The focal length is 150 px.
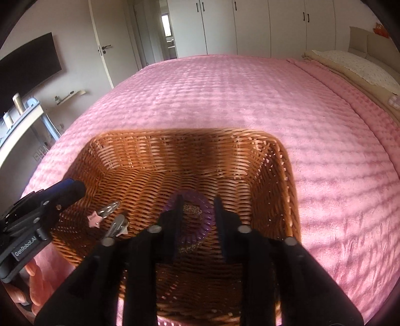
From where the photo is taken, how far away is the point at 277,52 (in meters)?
1.30

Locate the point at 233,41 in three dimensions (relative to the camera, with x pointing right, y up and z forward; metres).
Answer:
(0.390, 1.384, 1.325)

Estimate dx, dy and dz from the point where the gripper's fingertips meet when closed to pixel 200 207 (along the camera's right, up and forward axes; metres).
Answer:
(0.000, -0.012, 0.037)

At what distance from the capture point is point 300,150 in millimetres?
224

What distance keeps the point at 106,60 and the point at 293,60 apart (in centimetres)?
213.8

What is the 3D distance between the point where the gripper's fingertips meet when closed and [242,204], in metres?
0.07

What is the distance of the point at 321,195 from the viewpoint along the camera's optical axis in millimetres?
164

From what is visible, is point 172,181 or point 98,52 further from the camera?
point 98,52

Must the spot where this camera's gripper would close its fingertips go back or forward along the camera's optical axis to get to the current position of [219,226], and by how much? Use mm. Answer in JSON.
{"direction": "back", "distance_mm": 39}

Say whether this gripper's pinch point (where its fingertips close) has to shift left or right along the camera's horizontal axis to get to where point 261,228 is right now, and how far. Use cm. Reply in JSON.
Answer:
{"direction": "right", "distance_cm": 5.9}

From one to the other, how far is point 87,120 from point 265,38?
188.6 centimetres

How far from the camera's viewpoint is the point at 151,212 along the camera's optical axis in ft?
0.56

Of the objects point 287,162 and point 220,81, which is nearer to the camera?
point 287,162

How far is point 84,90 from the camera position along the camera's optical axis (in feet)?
4.36

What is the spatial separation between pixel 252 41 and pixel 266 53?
221 mm

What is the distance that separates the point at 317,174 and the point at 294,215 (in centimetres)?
14.1

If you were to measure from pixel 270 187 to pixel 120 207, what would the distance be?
18.2 cm

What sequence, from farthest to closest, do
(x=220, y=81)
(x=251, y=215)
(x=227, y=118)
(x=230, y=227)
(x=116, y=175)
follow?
(x=220, y=81) → (x=227, y=118) → (x=116, y=175) → (x=251, y=215) → (x=230, y=227)

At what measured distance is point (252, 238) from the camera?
0.239ft

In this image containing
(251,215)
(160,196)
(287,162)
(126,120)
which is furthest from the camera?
(126,120)

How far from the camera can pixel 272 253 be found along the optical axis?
0.230ft

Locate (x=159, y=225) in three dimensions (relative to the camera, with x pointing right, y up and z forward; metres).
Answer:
(-0.024, -0.038, 0.087)

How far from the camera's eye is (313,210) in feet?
0.50

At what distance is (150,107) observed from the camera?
385 millimetres

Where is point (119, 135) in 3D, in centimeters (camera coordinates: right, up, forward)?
(-12.3, 4.2, 21.3)

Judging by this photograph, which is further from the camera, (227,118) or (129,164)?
(227,118)

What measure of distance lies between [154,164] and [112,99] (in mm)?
501
